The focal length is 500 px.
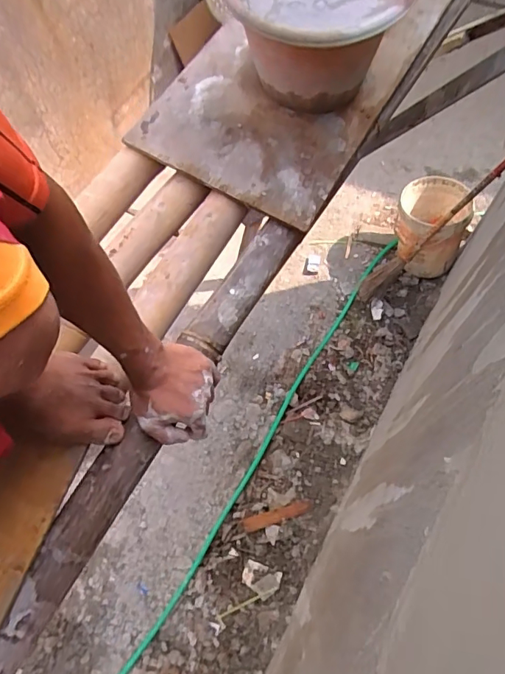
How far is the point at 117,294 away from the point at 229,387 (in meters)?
1.779

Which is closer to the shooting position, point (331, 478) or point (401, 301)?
point (331, 478)

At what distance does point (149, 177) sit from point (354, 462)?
1642 mm

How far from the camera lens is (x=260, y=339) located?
228.8 cm

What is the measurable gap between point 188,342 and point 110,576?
1675 mm

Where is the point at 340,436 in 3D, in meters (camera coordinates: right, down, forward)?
(0.370, 0.411, 2.106)

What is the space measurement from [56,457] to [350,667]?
0.455 metres

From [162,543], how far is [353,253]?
1526 millimetres

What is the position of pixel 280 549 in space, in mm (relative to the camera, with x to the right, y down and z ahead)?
(110, 813, 1988)

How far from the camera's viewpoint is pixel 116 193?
0.694 m

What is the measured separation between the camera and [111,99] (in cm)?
241.5

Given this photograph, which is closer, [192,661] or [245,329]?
[192,661]

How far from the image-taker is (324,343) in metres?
2.266

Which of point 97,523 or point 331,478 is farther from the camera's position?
point 331,478

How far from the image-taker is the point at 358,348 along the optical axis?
2.261 metres

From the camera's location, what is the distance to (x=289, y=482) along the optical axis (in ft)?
6.814

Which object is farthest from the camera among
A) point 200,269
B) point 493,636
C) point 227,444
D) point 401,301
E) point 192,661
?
point 401,301

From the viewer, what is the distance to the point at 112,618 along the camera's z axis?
1.913 meters

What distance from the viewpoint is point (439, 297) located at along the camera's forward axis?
2.083 metres

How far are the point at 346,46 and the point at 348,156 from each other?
157 mm

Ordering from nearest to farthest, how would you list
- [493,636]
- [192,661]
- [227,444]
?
[493,636], [192,661], [227,444]

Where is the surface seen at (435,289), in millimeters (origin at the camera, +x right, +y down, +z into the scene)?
(845, -223, 2245)

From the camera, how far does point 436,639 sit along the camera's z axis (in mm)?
562
